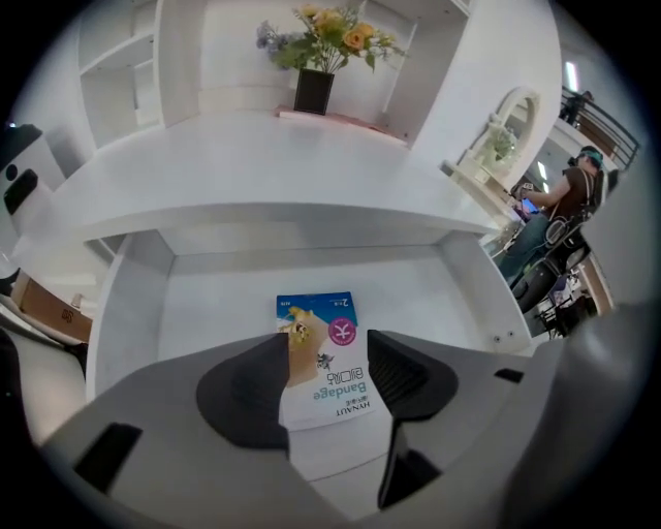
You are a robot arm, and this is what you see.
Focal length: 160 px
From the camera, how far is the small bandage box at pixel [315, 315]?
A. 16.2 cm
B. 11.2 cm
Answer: A. 16.2 cm
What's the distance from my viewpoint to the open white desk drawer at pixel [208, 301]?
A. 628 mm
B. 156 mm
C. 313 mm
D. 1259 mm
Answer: B. 156 mm
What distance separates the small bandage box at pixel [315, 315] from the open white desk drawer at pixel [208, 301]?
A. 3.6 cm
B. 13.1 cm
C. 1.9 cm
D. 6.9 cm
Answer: B. 13.1 cm
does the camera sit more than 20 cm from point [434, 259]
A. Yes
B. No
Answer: A. Yes
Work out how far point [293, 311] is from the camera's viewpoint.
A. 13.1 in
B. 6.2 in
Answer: B. 6.2 in
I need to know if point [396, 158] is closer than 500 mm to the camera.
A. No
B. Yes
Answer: B. Yes
